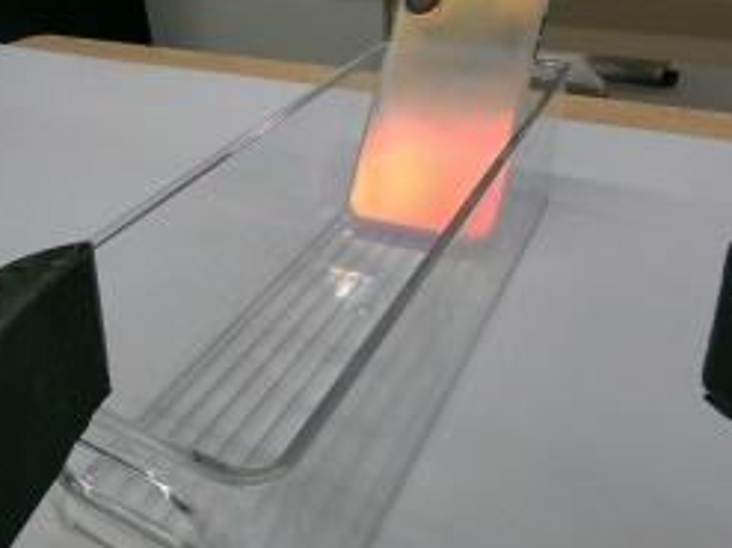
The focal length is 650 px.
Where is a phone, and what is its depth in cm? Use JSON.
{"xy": [454, 84], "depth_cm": 30.9}
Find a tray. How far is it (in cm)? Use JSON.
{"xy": [297, 312], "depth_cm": 26.9}
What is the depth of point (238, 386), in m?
0.24
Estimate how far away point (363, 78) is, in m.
0.32
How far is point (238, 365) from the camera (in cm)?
24.5
